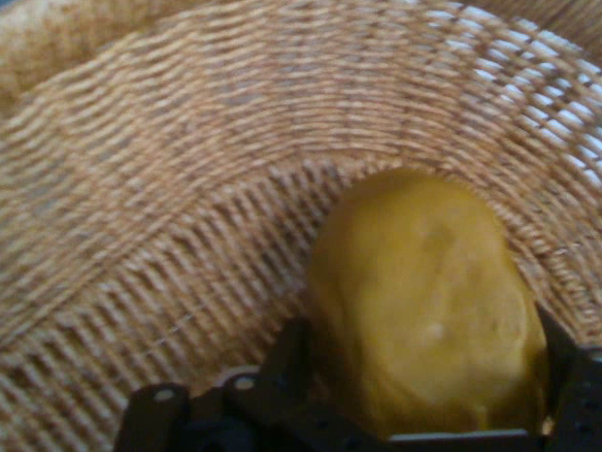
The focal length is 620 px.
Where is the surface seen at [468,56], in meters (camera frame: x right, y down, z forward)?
(0.061, -0.062, 0.229)

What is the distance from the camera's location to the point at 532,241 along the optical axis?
0.240 meters

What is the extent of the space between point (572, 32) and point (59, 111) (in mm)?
171

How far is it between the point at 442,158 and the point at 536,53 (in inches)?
1.92

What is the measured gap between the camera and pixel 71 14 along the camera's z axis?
16.0 cm

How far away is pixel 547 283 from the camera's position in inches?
9.24

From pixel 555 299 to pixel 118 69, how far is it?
0.170 m

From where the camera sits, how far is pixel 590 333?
0.225 meters

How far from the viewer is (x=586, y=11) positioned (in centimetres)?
21.2

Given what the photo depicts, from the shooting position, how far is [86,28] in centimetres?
16.7

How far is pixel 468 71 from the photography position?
0.231m

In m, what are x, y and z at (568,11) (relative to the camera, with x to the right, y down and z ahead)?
(0.090, -0.073, 0.215)

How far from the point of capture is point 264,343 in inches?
7.95

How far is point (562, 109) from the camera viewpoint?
9.09 inches

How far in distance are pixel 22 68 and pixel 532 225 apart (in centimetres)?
18.3

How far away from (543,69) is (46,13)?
16.6 centimetres

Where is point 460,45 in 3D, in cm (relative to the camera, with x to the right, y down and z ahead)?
(5.7, -6.5, 22.7)
